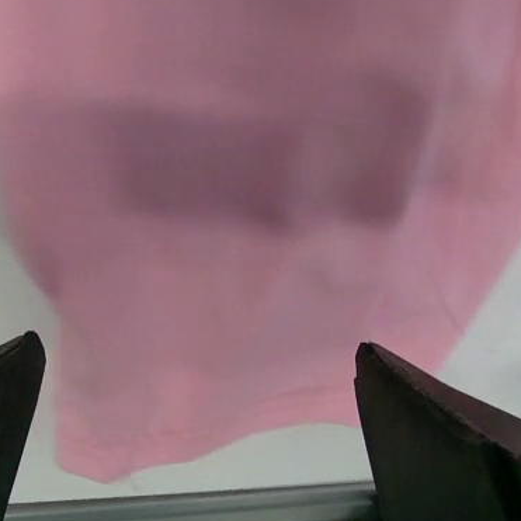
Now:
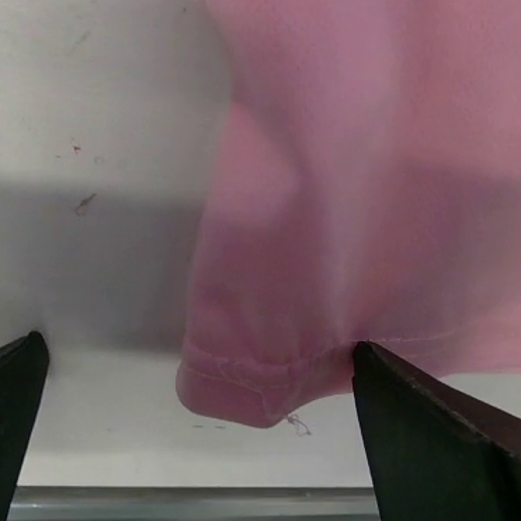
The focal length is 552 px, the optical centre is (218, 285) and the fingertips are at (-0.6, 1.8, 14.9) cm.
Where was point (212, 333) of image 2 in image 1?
[71, 424]
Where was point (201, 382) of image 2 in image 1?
[68, 453]
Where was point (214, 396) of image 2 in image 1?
[78, 460]
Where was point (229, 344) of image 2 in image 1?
[82, 432]
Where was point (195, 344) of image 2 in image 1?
[61, 429]
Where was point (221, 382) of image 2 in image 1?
[79, 452]
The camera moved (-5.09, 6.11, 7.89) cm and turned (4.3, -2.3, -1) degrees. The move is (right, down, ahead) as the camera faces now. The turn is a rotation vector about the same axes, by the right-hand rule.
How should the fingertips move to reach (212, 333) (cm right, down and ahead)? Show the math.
Same point in image 1: (71, 424)
Lens distortion: small
Corrected for the turn = (71, 424) rotated by (-4.3, 2.3, 1) degrees = (89, 465)
Parallax in y = 465 - 333 = 132 px
Pixels from centre = 465 - 285 = 180 px
Depth = (focal length * move down - pixels from centre * move ahead) / parallax = (552 * 6.11 - 180 * 7.89) / 132 = (3372.72 - 1420.2) / 132 = 1952.52 / 132 = 14.8 cm
Right of the camera = (x - centre x) * depth / focal length = (212 - 218) * 14.8 / 552 = -0.2 cm
Down from the camera = (y - centre y) * depth / focal length = (333 - 285) * 14.8 / 552 = 1.3 cm
Offset = (right, down, depth) - fingertips = (-0.2, 1.3, 14.8) - (-0.6, 1.8, 14.9) = (0.4, -0.5, -0.1) cm
Between the fingers? yes
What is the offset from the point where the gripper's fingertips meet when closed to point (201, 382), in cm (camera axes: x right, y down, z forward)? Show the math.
Same point in image 1: (68, 453)
Lens distortion: small
Corrected for the turn = (68, 453) rotated by (-4.3, 2.3, 1) degrees = (85, 495)
Parallax in x = 85 - 201 = -116 px
Pixels from centre = 85 - 218 = -133 px
Depth = (focal length * move right - pixels from centre * move ahead) / parallax = (552 * (-5.09) - (-133) * 7.89) / (-116) = (-2809.68 - (-1049.37)) / (-116) = -1760.31 / (-116) = 15.2 cm
Right of the camera = (x - centre x) * depth / focal length = (201 - 218) * 15.2 / 552 = -0.5 cm
Down from the camera = (y - centre y) * depth / focal length = (382 - 285) * 15.2 / 552 = 2.7 cm
Offset = (right, down, depth) - fingertips = (-0.5, 2.7, 15.2) - (-0.6, 1.8, 14.9) = (0.1, 0.9, 0.3) cm
Between the fingers? yes
